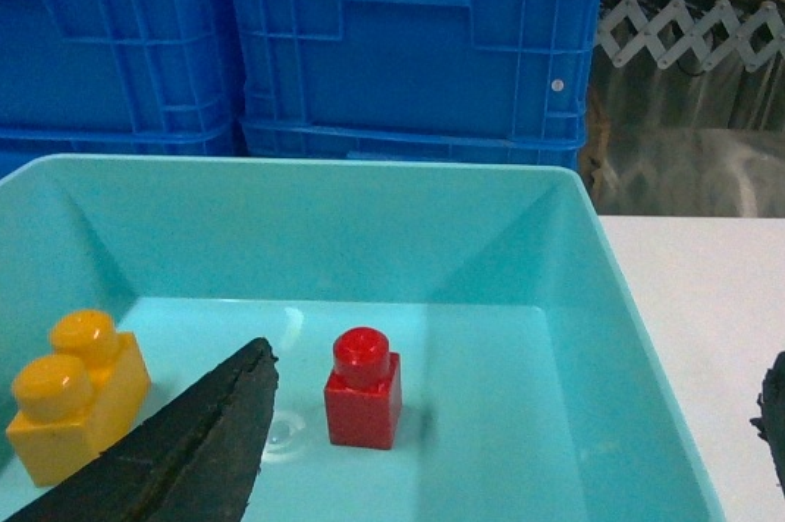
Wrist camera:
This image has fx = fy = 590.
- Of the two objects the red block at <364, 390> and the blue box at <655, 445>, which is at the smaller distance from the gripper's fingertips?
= blue box
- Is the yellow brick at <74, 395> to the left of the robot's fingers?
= yes
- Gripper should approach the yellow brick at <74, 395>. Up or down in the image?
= down
